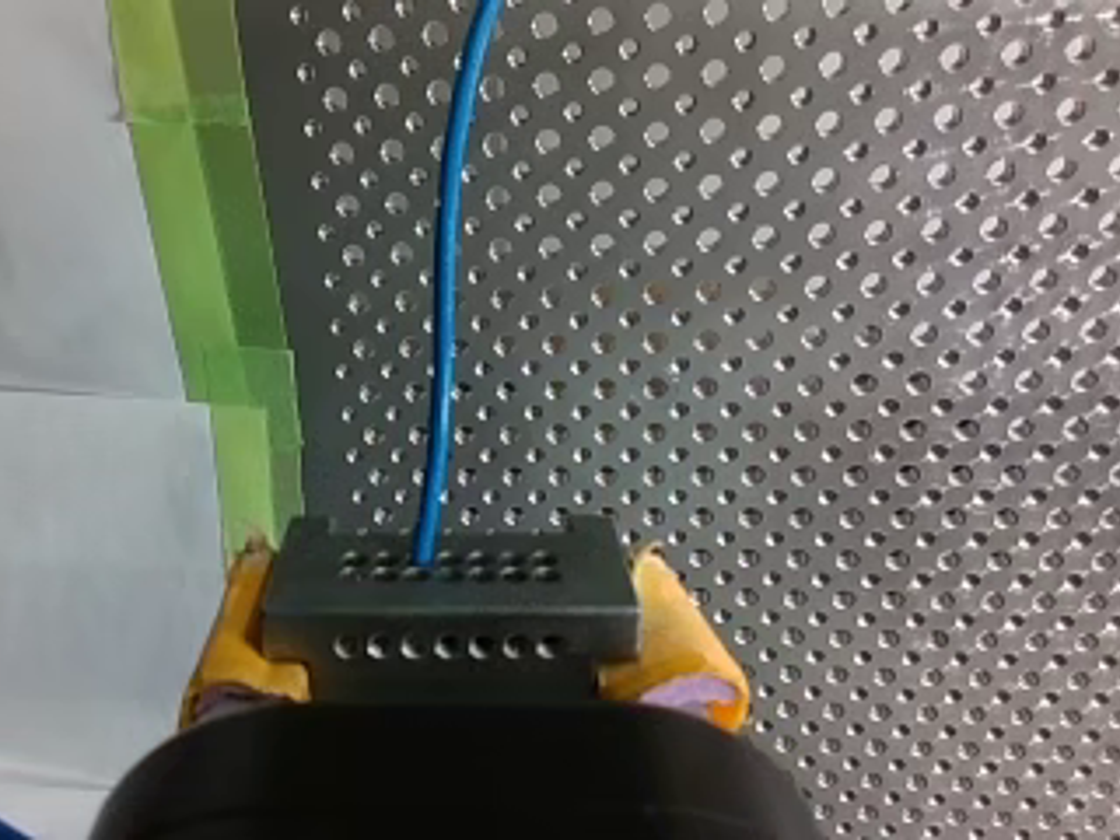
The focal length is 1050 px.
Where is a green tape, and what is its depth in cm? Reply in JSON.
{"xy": [176, 50], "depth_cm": 40.3}
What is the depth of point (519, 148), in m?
0.399
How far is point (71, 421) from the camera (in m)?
0.484
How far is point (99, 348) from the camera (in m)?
0.463
